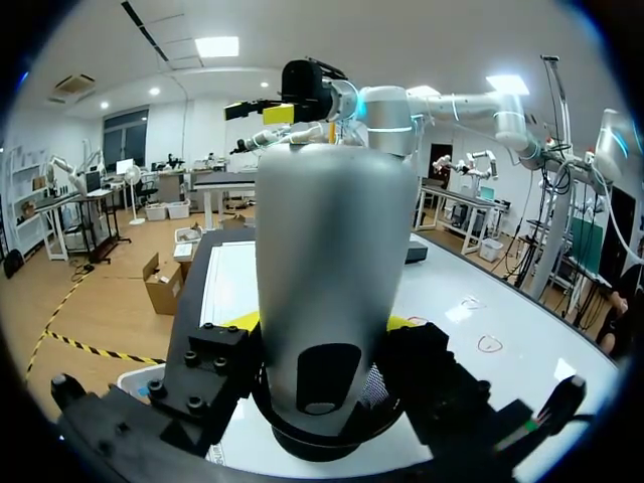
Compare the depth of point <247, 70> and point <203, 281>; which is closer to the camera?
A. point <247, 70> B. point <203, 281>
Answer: B.
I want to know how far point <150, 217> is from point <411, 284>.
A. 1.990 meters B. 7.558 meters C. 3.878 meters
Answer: C.
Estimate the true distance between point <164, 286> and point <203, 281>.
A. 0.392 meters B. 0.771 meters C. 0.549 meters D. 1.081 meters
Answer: D.
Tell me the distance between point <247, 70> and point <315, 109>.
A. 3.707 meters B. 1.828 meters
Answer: A.
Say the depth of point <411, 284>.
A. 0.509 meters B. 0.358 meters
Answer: B.
